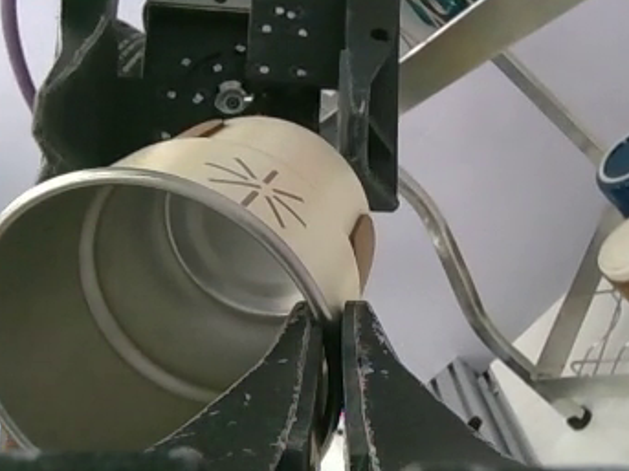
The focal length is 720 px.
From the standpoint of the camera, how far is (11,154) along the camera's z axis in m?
0.834

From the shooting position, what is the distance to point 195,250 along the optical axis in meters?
0.186

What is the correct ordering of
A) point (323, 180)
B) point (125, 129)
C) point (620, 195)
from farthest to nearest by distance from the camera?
point (620, 195) → point (125, 129) → point (323, 180)

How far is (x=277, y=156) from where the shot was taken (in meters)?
0.159

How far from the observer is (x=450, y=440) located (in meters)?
0.079

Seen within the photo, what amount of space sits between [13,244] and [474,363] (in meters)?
0.797

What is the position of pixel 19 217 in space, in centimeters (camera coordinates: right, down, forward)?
(-5.8, -0.4, 14.5)

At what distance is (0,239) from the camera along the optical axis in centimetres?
14.4

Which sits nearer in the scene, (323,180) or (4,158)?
(323,180)

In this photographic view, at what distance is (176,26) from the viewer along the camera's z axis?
0.299 m

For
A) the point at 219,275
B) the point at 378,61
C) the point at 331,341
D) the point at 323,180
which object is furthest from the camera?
the point at 378,61

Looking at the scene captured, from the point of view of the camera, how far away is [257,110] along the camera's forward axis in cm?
29.4

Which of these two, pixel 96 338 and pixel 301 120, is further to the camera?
pixel 301 120

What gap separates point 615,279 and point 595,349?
0.468 feet

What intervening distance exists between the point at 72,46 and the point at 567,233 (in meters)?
0.731

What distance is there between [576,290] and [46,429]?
602mm

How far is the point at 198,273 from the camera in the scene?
0.617 ft

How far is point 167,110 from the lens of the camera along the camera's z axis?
28.4 cm

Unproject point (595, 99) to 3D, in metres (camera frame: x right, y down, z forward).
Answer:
(0.323, -0.156, 0.807)

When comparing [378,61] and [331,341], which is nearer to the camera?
[331,341]

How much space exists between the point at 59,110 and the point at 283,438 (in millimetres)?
161

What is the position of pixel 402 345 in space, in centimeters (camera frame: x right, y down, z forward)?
(11.0, 13.7, 89.5)

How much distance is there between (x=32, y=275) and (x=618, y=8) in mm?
780
